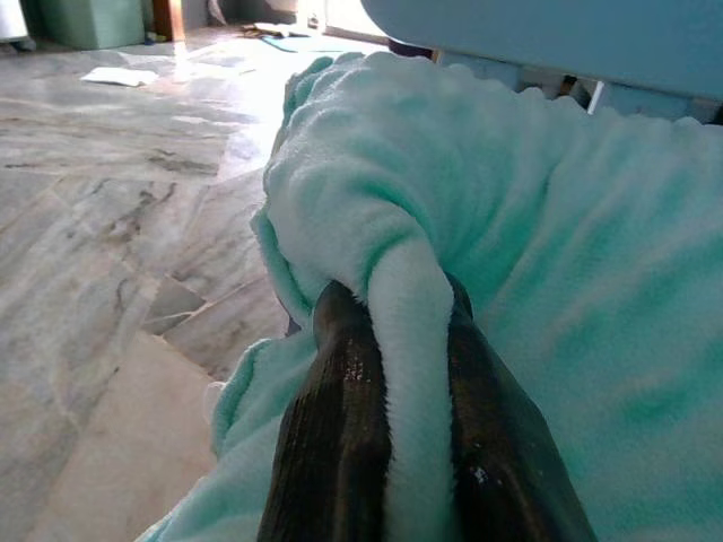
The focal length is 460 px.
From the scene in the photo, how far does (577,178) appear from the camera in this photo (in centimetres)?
12.7

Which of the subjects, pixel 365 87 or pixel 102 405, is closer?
pixel 365 87

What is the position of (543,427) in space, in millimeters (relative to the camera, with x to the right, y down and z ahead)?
(24, 21, 62)

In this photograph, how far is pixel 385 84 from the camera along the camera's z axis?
12.9 cm

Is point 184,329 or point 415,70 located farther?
point 184,329

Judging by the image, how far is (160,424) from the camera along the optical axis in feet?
1.95

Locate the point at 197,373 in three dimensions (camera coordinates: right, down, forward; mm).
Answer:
(-245, 143, 666)

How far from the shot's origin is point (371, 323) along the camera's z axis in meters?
0.07

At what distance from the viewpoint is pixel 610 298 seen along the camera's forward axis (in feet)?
0.34

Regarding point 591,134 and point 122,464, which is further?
point 122,464

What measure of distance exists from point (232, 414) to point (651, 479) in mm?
92

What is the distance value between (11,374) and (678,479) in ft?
2.54

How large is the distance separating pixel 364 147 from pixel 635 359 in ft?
0.24

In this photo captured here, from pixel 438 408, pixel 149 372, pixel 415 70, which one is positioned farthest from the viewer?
pixel 149 372

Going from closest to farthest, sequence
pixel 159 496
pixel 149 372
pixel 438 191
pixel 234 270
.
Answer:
pixel 438 191, pixel 159 496, pixel 149 372, pixel 234 270

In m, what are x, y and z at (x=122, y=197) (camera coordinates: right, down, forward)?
(-0.541, -0.175, 1.012)

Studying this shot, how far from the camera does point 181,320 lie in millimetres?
748

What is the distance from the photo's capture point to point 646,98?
0.25 metres

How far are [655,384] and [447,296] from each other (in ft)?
0.18

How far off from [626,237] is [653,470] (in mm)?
56

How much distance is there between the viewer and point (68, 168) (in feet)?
3.57

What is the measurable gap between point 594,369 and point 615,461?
1.8 cm

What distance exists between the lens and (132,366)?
66.1cm
